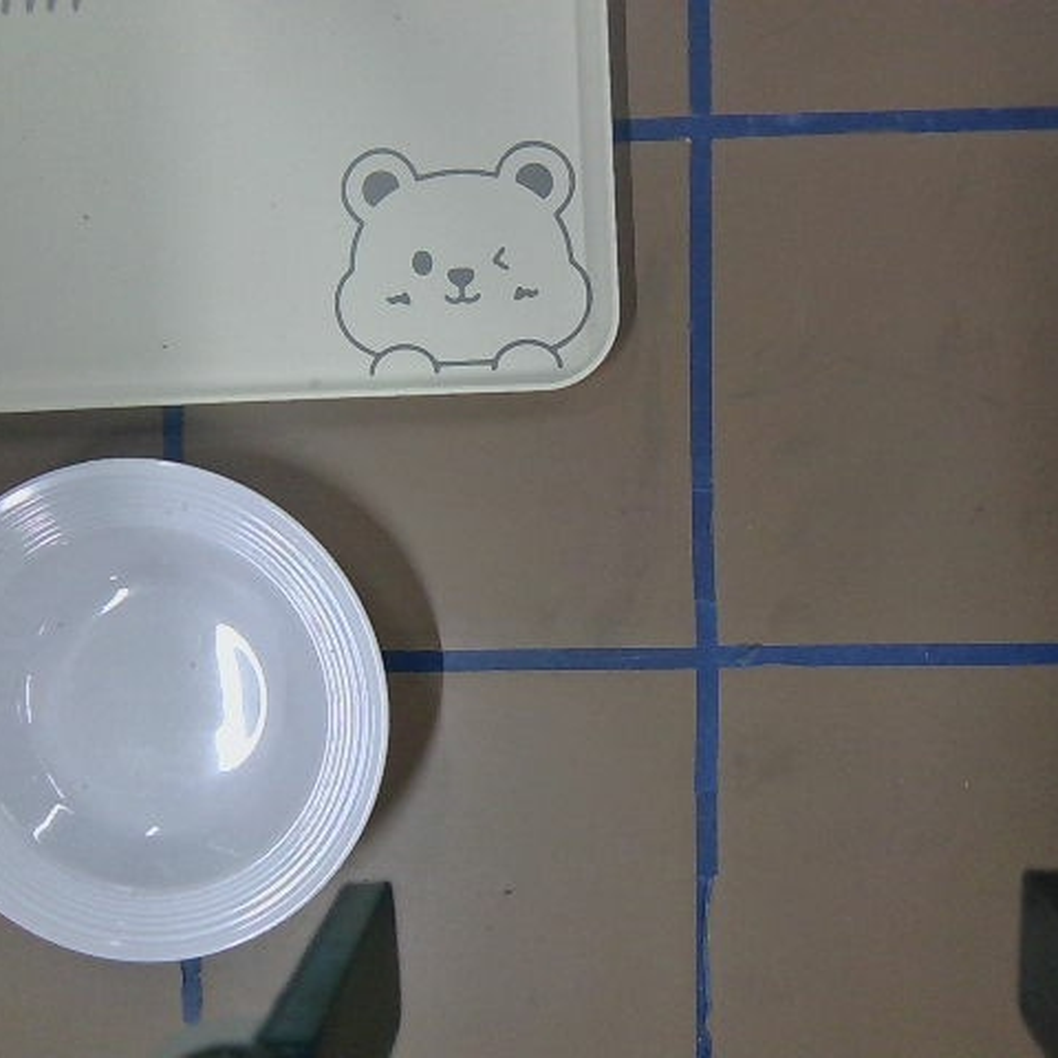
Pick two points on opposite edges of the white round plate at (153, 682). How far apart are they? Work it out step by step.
Real span ~ 22.3 cm
Edge pixels: (152, 461), (152, 959)
Span in pixels = 959 - 461 = 498 px
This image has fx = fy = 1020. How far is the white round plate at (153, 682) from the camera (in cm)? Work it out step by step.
Distance = focal length * real span / span in pixels = 1020 * 22.3 / 498 = 45.7 cm
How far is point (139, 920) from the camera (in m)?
0.457
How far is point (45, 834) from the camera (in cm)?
46.1
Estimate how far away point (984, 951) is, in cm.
47.0
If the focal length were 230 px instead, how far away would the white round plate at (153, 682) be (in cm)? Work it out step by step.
Distance = focal length * real span / span in pixels = 230 * 22.3 / 498 = 10.3 cm
